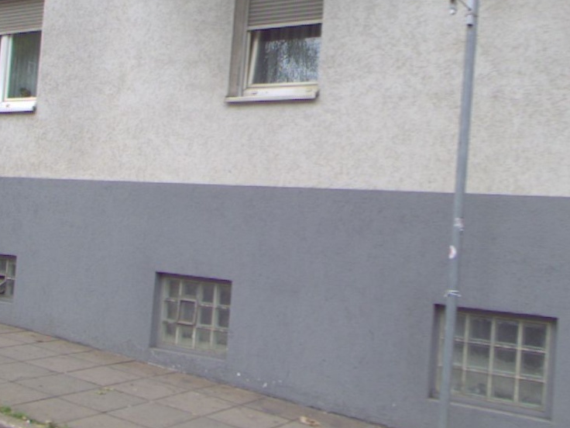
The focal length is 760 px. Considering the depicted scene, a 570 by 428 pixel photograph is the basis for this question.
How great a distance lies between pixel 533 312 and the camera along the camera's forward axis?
18.0 feet

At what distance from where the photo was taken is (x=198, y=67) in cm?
722

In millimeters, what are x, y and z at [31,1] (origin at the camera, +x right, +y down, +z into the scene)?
(-2895, -2327, 8751)

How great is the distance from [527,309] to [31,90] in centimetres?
632

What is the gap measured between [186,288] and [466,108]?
3164 millimetres

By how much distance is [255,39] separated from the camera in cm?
729

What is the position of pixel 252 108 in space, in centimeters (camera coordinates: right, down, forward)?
(-30, -91, 690)

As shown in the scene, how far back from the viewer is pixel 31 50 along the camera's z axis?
916 cm

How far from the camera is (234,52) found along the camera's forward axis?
23.1 ft

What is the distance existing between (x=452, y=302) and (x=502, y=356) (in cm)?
61

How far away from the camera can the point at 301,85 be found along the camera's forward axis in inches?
269

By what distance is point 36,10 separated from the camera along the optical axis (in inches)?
343

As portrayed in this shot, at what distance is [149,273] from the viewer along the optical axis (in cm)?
732

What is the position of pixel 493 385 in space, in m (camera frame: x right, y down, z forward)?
(1.55, 1.23, 5.68)

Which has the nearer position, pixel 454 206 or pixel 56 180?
pixel 454 206

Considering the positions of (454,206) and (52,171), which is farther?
(52,171)

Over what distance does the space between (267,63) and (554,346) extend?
3.68m

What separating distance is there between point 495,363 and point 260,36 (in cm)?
357

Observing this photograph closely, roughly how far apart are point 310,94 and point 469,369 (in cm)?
264

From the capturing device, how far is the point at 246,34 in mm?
7169
